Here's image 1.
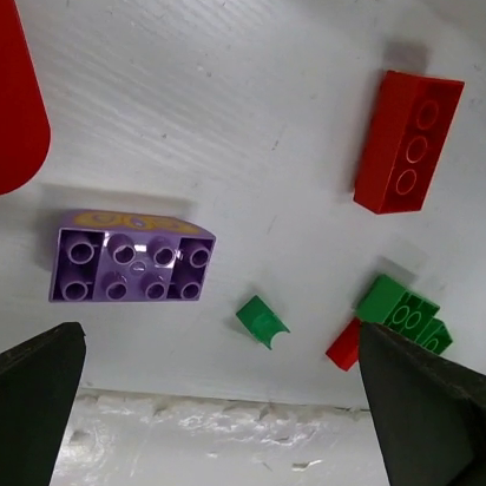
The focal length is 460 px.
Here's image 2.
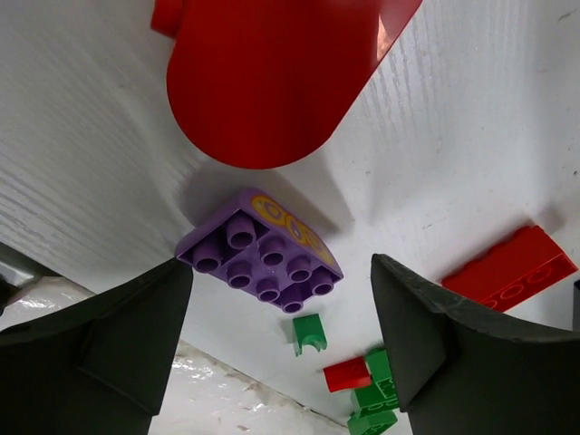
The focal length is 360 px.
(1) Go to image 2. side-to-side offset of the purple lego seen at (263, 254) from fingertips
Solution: 0.4 centimeters left
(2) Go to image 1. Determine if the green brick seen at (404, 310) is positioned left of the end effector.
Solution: No
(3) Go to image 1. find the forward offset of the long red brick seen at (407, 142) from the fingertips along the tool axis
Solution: 10.3 centimeters
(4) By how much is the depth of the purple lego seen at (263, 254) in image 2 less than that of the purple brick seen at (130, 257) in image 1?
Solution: 5.3 centimeters
